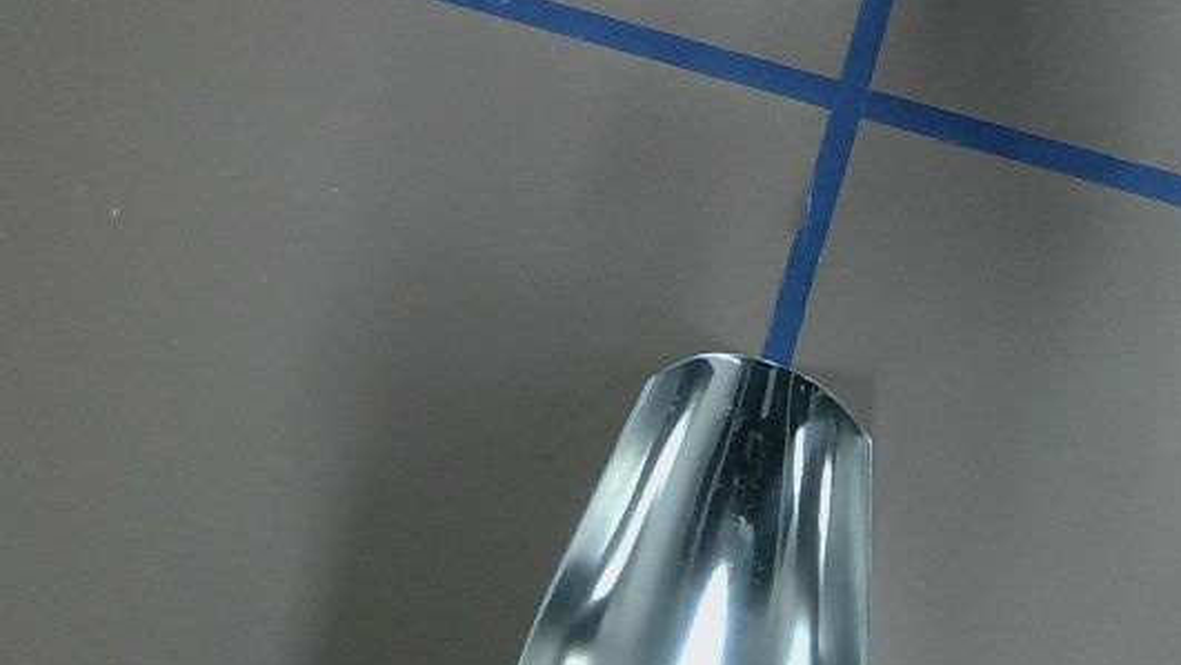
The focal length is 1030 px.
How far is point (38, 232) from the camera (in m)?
0.332
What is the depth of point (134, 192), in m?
0.333
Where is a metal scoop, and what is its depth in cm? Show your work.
Pixel: (703, 612)
Edge pixels: (568, 549), (868, 549)
Apparent size = 868 - 568 = 300 px
Actual size: about 9.0 cm
Depth = focal length * actual size / apparent size = 1030 * 9.0 / 300 = 30.9 cm
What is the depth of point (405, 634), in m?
0.321
